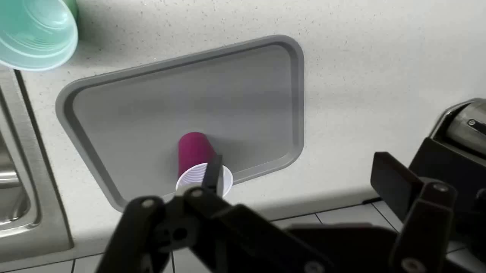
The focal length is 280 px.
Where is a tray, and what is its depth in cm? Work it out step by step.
Pixel: (243, 94)
Edge pixels: (77, 150), (303, 98)
Apparent size = √((303 − 77)² + (150 − 98)²) = 232 px
Actual size ≈ 41.5 cm
Depth = focal length × actual size / apparent size = 280 × 41.5 / 232 = 50.1 cm
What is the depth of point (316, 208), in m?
0.789
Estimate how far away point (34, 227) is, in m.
0.528
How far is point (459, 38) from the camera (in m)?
0.610
